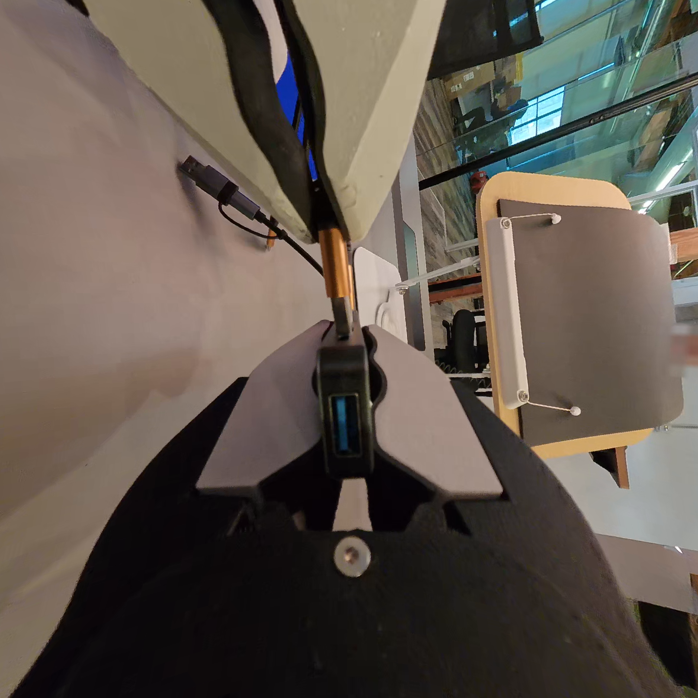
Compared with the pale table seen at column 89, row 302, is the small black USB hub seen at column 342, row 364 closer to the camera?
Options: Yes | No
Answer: Yes
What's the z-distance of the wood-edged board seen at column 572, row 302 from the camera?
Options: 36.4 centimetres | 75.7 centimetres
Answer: 36.4 centimetres
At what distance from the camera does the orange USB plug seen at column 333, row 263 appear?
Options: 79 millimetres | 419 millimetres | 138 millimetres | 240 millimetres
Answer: 79 millimetres
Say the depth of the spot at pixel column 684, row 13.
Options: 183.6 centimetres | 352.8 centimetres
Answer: 352.8 centimetres
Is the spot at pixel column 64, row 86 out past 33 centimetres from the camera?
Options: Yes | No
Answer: No
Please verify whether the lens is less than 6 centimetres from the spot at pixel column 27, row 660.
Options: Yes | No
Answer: No
